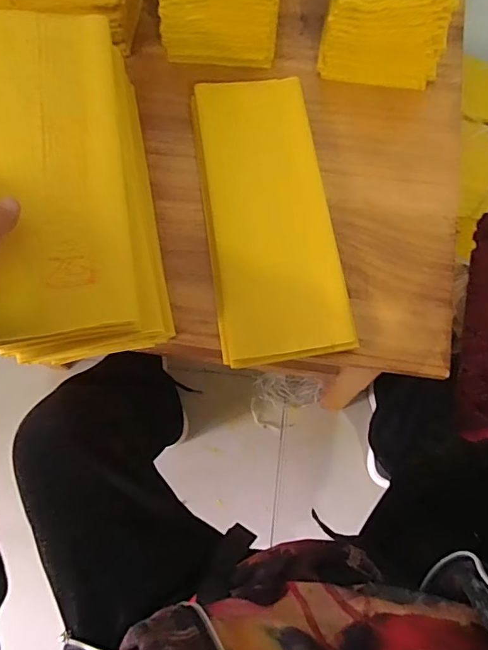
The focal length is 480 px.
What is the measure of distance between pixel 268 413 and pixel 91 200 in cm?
58.2

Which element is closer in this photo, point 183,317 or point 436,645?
point 436,645

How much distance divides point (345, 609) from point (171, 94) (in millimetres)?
564

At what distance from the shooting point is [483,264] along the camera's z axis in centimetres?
46.9

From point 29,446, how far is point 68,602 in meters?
0.15

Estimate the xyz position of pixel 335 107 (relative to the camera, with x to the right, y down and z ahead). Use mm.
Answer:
(107, -250, 571)

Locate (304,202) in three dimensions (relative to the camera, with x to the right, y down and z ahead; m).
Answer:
(0.063, -0.126, 0.506)

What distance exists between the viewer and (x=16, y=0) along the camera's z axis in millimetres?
556

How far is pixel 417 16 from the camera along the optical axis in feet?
1.68

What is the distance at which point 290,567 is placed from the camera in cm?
38.4

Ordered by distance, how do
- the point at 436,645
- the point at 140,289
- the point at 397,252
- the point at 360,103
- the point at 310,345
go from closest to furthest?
the point at 436,645 < the point at 140,289 < the point at 310,345 < the point at 397,252 < the point at 360,103

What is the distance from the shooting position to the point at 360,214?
0.53 metres

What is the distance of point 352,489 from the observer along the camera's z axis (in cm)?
85.0

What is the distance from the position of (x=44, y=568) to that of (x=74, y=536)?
0.05 meters

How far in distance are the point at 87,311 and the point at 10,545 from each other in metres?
0.25

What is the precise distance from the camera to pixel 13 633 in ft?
1.37

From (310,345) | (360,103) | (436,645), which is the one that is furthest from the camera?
(360,103)

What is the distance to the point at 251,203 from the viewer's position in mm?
499

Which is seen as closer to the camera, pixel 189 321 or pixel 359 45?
pixel 189 321

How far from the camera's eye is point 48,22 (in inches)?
18.73

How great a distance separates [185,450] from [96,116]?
599 mm

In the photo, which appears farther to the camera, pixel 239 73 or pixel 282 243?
pixel 239 73

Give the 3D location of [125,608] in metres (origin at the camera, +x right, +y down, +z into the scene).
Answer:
(-0.110, 0.264, 0.430)
